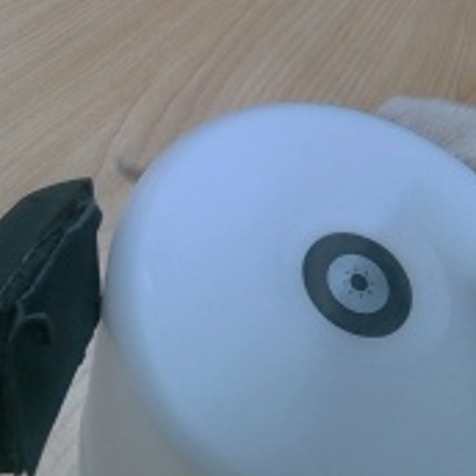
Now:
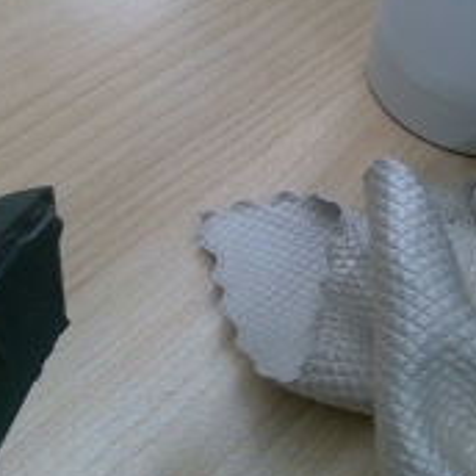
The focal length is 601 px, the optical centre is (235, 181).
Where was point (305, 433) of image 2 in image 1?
out of view
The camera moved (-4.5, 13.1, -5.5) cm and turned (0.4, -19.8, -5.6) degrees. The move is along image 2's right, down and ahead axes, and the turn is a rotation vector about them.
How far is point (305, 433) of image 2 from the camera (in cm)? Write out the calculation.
In image 1: out of view, so can't triangulate
Estimated depth ≈ 15.8 cm
